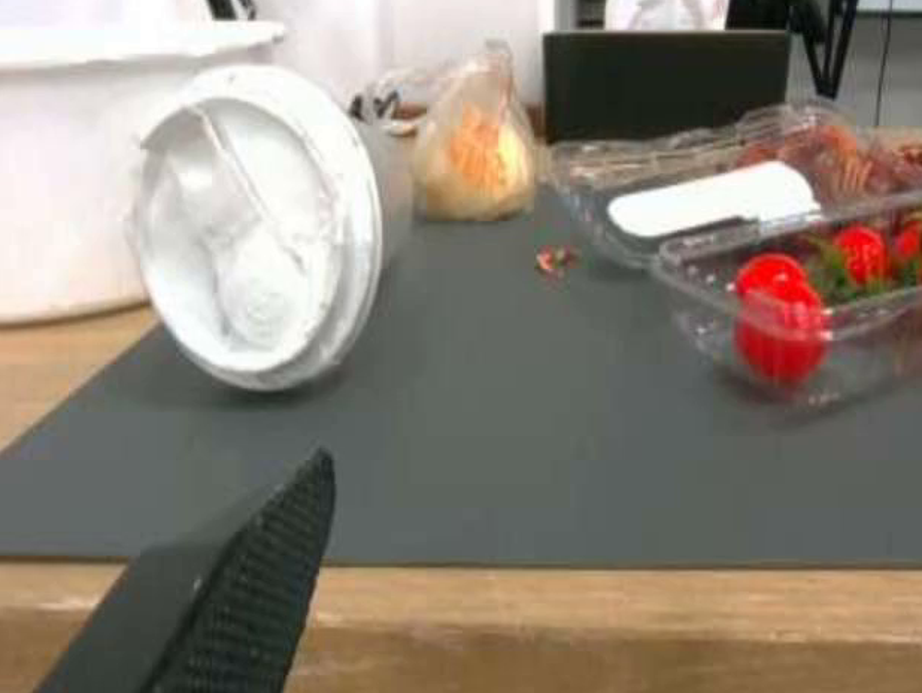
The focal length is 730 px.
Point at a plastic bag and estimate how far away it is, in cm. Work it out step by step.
Position in the image: (473, 157)
Endpoints: (416, 132), (531, 132)
Size in pixels = 531 - 416 = 115 px
True size ~ 7.5 cm
Depth = focal length * true size / size in pixels = 730 * 7.5 / 115 = 47.6 cm
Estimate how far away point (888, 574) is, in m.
0.19
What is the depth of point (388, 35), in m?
0.75
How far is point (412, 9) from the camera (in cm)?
73.5
